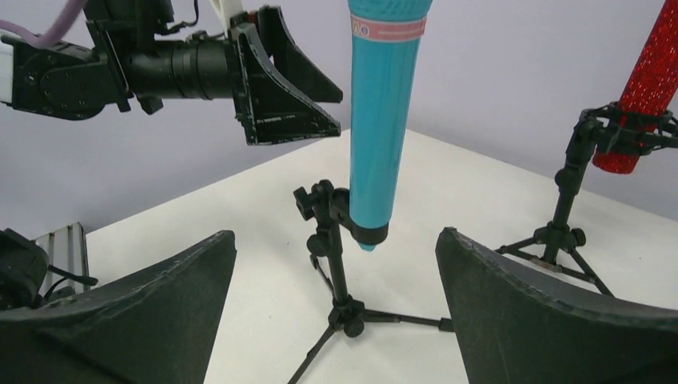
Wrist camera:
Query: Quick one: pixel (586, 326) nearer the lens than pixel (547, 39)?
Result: Yes.
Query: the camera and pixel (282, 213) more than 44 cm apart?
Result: Yes.
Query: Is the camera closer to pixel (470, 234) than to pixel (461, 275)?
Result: No.
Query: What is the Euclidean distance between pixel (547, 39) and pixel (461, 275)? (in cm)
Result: 57.5 cm.
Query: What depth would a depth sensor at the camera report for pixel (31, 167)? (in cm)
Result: 59.0 cm.
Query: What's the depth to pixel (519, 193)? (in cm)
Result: 56.5 cm.
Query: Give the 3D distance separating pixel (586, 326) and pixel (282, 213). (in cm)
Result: 56.3 cm.
